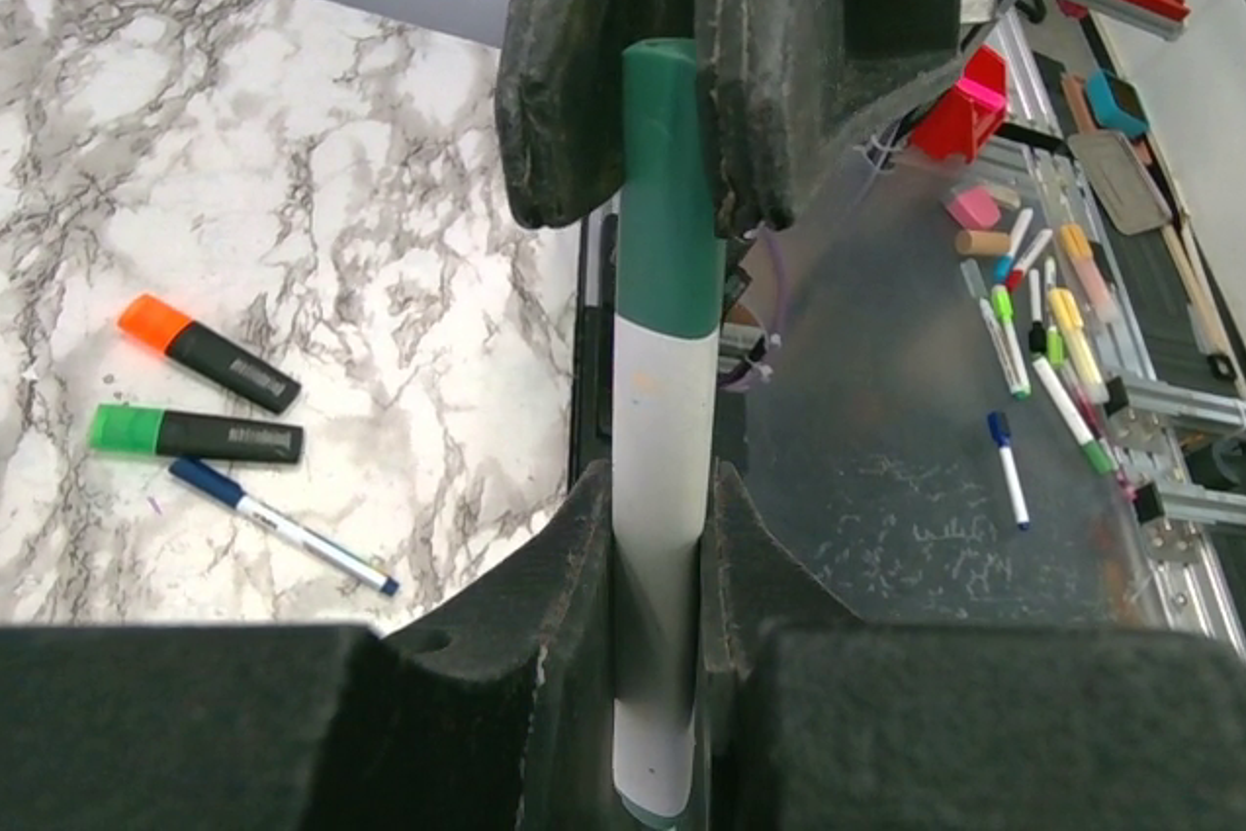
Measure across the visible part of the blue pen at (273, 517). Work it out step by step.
Real size ≈ 14.0 cm
Opposite edges: (174, 461), (395, 587)
Apparent size = √((395 − 174)² + (587 − 461)²) = 254 px
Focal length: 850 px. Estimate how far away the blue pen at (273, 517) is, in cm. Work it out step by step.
Depth = focal length × real size / apparent size = 850 × 14.0 / 254 = 46.9 cm
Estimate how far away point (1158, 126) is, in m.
2.81
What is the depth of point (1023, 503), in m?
0.70
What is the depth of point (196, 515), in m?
0.47
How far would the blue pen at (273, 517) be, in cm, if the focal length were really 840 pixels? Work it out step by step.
Depth = focal length × real size / apparent size = 840 × 14.0 / 254 = 46.3 cm
